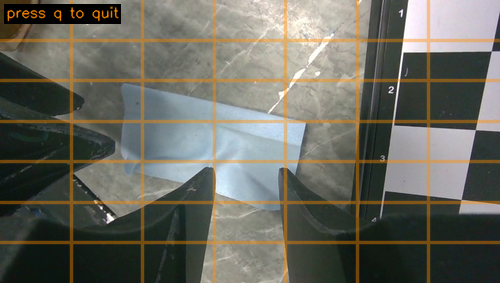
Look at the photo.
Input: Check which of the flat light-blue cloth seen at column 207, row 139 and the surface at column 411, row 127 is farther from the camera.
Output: The flat light-blue cloth seen at column 207, row 139.
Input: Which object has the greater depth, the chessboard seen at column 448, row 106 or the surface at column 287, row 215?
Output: The chessboard seen at column 448, row 106.
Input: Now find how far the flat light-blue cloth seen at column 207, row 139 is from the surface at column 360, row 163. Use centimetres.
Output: Roughly 10.2 cm.
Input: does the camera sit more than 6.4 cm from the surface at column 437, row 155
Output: Yes.
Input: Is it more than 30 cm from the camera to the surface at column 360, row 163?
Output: No.
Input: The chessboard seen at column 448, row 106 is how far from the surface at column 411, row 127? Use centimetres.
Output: Roughly 1.9 cm.
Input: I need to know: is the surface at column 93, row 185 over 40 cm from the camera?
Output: No.
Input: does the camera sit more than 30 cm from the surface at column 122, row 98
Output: No.
